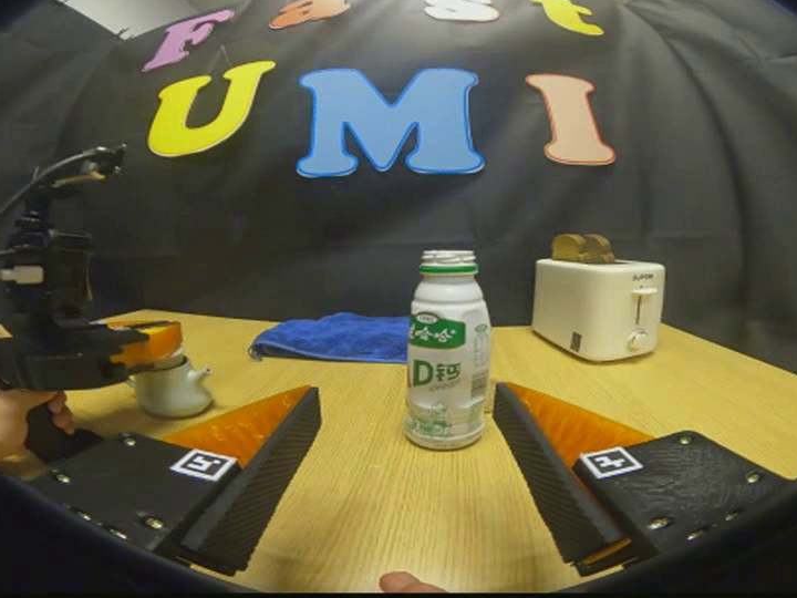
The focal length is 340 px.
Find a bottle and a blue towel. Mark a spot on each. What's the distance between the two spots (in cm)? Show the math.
Bottle: at (451, 328), depth ≈ 22.1 cm
Blue towel: at (356, 339), depth ≈ 48.2 cm
Offset in the image plane ≈ 10.4 cm
Depth offset = 48.2 - 22.1 = 26.1 cm
Distance = sqrt(offset in the image plane^2 + depth offset^2) = sqrt(10.4^2 + 26.1^2) = 28.1 cm
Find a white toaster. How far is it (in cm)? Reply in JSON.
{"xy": [598, 302], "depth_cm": 37.5}
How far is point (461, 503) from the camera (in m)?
0.167
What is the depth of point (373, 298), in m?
0.639
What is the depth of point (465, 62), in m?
0.536
